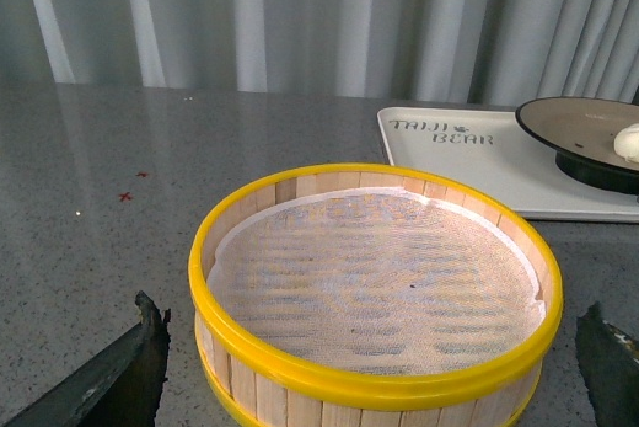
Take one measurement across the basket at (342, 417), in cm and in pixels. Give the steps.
Physical size ≈ 18.8 cm
Edge pixels: (189, 270), (540, 366)
Size in pixels = sqrt((540 - 189)^2 + (366 - 270)^2) = 364 px
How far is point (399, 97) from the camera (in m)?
0.77
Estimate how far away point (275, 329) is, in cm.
28.8
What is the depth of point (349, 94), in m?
0.75
